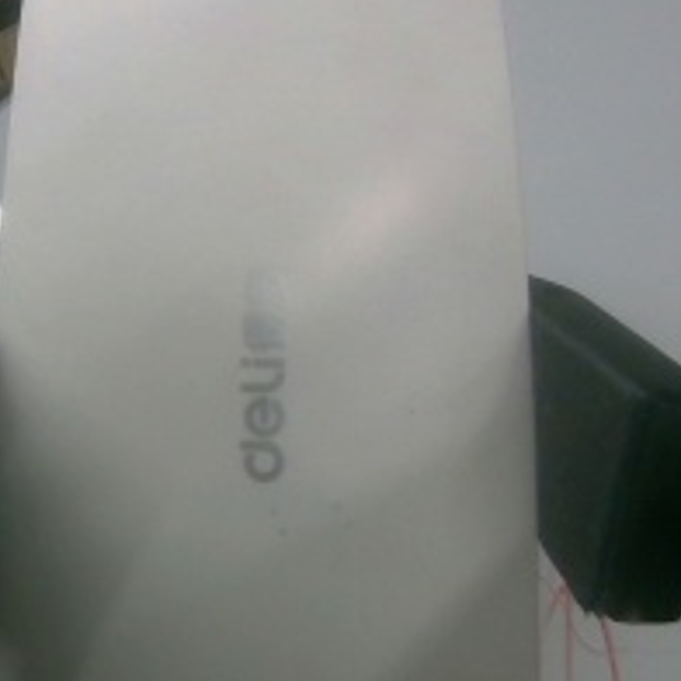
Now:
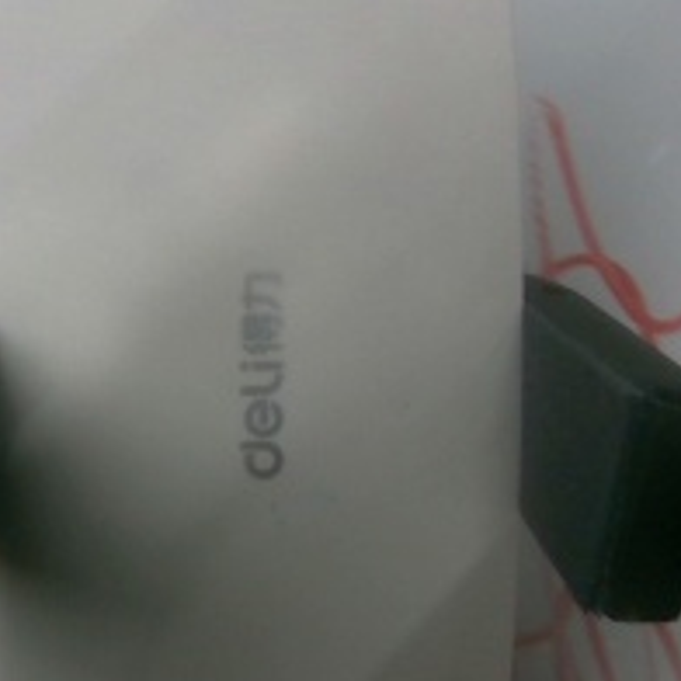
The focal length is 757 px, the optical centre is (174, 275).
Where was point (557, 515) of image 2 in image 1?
on the gripper
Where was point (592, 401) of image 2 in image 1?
on the gripper
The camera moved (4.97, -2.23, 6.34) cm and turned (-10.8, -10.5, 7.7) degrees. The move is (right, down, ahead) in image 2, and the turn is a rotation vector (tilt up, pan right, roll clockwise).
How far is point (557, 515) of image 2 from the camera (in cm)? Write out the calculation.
Match in image 1: it moves with the camera, so can't triangulate
Depth by eye ≈ 7.9 cm
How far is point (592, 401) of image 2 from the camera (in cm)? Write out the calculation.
Match in image 1: it moves with the camera, so can't triangulate
Depth by eye ≈ 7.4 cm
